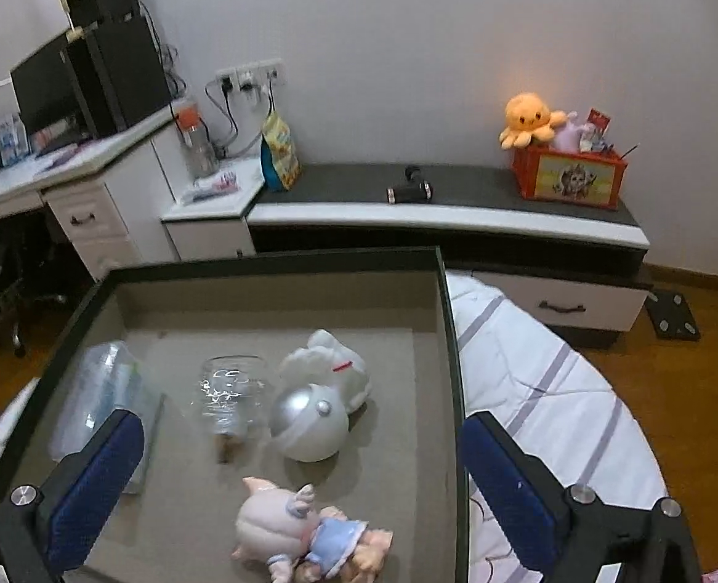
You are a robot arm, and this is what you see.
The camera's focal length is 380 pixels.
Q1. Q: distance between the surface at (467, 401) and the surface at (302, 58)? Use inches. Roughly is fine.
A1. ~45 inches.

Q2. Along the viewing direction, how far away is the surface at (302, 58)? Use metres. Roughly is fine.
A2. ~1.03 metres.

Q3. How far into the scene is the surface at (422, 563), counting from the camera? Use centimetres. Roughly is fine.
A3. ~16 centimetres.

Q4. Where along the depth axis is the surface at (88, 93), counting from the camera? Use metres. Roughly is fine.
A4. ~0.81 metres.

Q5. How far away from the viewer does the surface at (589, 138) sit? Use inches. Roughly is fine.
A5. ~36 inches.

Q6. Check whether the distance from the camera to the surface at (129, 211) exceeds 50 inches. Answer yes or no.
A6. No.

